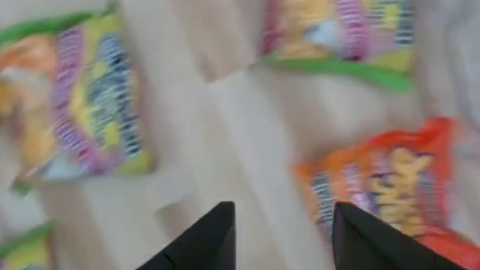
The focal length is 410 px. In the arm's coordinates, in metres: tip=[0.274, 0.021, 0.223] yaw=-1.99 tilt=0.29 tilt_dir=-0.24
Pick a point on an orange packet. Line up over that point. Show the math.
Orange packet: pixel (400, 194)
Going straight down, the gripper lands at: (277, 152)
Offset right in the image ≈ 0.090 m
Offset up in the image ≈ -0.027 m
Image right, in the arm's axes = (cos(yaw), sin(yaw)) = (cos(-1.99), sin(-1.99)) = (-0.407, -0.913)
Image up, in the arm's axes = (-sin(yaw), cos(yaw)) = (0.913, -0.407)
Move = offset right × image right + offset up × image up = 0.090 × (-0.407, -0.913) + (-0.027) × (0.913, -0.407) = (-0.061, -0.071) m
Goal = tip + move = (0.274, 0.021) + (-0.061, -0.071) = (0.213, -0.050) m
Distance to move = √((-0.061)² + (-0.071)²) = 0.094 m
Lined up before moving (within 0.02 m)? 0.094 ≥ 0.02, so no
